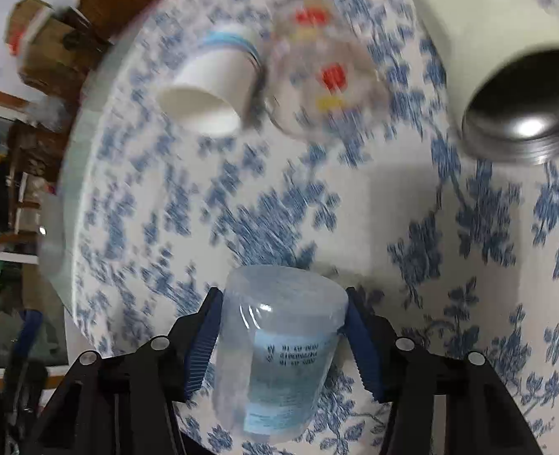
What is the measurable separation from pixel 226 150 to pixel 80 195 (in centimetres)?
41.8

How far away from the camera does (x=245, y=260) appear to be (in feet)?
0.576

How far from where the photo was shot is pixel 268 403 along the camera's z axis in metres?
0.092

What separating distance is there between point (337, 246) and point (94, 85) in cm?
94.8

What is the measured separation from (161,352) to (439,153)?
16.4 centimetres

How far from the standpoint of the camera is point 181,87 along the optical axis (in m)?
0.150

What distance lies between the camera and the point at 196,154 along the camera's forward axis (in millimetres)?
219

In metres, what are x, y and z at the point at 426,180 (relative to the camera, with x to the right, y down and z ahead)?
(0.082, -0.027, 0.126)

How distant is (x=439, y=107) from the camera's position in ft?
0.407

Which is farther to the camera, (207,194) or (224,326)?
(207,194)

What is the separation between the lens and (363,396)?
0.404 ft

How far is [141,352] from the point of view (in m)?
0.069

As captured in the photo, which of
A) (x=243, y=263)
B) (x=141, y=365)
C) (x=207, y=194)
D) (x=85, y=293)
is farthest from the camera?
(x=85, y=293)

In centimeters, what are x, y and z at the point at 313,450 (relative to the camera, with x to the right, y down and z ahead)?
(2.4, 15.6, 12.8)

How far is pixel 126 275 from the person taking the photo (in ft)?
0.834

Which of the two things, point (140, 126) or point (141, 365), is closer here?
point (141, 365)

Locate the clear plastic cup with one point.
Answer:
(279, 350)

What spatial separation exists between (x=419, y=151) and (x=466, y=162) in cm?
2.9
